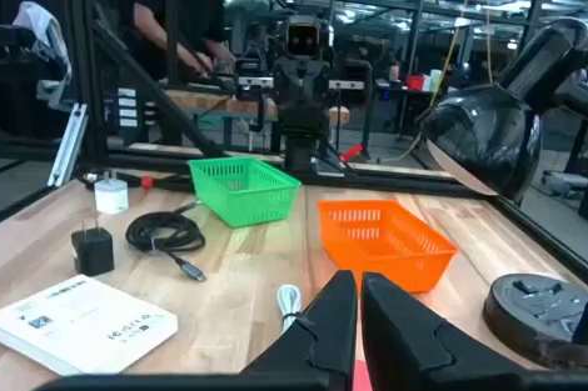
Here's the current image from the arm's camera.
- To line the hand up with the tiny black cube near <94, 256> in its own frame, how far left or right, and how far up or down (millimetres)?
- 241 mm left, 118 mm down
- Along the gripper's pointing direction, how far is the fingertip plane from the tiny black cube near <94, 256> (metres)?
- 0.267 m
